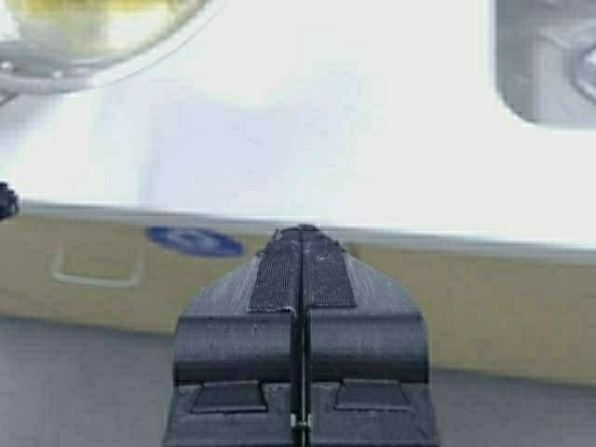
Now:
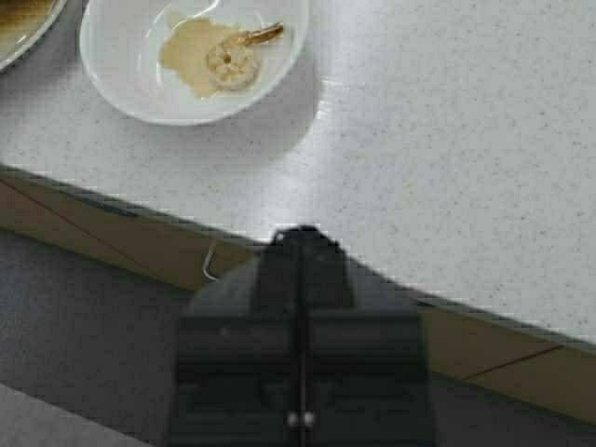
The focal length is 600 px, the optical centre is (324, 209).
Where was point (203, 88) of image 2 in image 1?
out of view
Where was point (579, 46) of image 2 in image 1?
out of view
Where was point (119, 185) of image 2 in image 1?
out of view
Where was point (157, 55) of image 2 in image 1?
out of view
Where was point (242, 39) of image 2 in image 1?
out of view
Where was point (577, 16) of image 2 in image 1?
out of view
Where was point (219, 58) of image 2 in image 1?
out of view
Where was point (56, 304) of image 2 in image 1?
out of view
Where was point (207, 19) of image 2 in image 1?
out of view
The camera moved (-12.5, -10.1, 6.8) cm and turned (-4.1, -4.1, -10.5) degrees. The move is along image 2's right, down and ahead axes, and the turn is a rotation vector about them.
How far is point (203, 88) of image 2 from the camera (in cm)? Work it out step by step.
Same point in image 1: out of view, so can't triangulate
Depth ≈ 38.8 cm
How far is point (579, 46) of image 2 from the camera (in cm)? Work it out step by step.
Same point in image 1: out of view, so can't triangulate
Depth ≈ 38.6 cm
